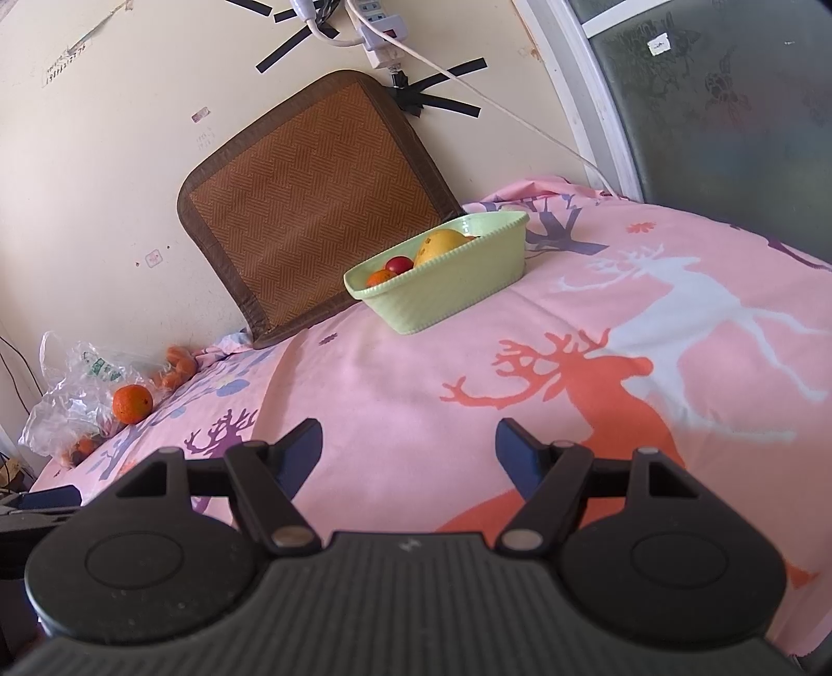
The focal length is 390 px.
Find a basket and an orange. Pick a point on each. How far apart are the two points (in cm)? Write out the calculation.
Basket: pixel (446, 285), depth ≈ 31.8 cm
Orange: pixel (131, 400), depth ≈ 48.3 cm
Difference across the image ≈ 47.9 cm
Depth difference = 48.3 − 31.8 = 16.5 cm
Straight-line distance = √(difference across the image² + depth difference²) = √(47.9² + 16.5²) = 50.7 cm
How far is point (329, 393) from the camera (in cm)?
30.4
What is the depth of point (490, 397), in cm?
21.7
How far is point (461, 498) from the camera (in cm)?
16.6
